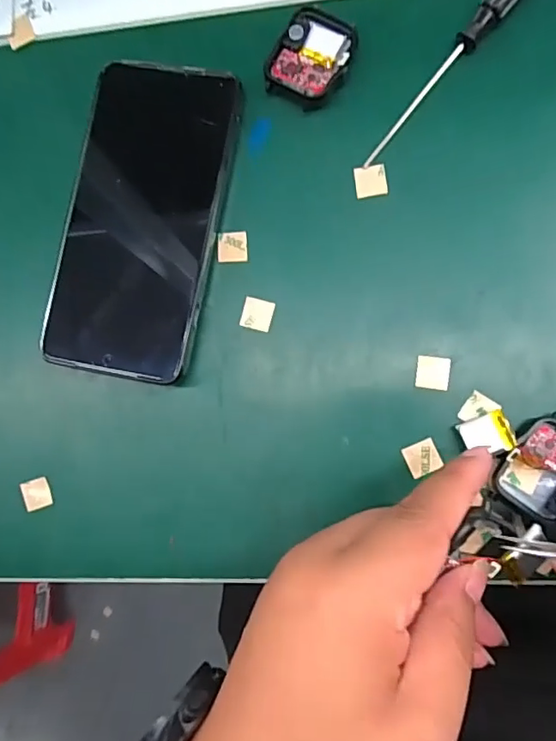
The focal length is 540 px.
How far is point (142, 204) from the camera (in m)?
0.271
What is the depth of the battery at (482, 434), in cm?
24.7
